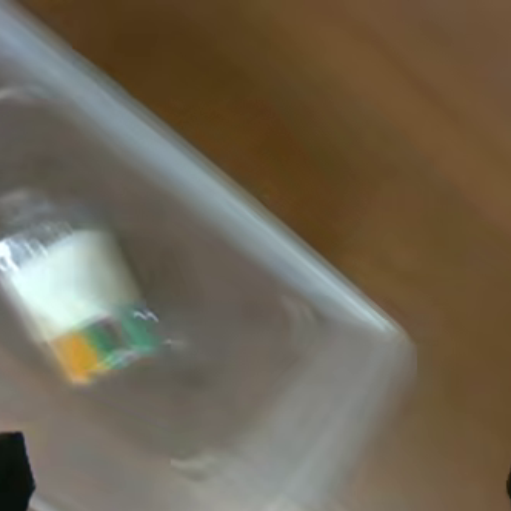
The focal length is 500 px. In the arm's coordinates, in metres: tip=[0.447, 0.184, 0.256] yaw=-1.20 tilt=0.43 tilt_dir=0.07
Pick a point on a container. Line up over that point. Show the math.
Container: pixel (285, 322)
Going straight down, the gripper lands at: (215, 316)
Error right in the picture ≈ 0.051 m
Error up in the picture ≈ -0.005 m
Picture right, in the arm's axes = (cos(yaw), sin(yaw)) = (cos(-1.20), sin(-1.20)) = (0.362, -0.932)
Picture up, in the arm's axes = (-sin(yaw), cos(yaw)) = (0.932, 0.362)
Move = error right × picture right + error up × picture up = 0.051 × (0.362, -0.932) + (-0.005) × (0.932, 0.362) = (0.014, -0.049) m
Target = tip + move = (0.447, 0.184) + (0.014, -0.049) = (0.461, 0.135) m
Distance to move = √(0.014² + (-0.049)²) = 0.051 m
Lined up to begin with (within 0.02 m)? 0.051 ≥ 0.02, so no
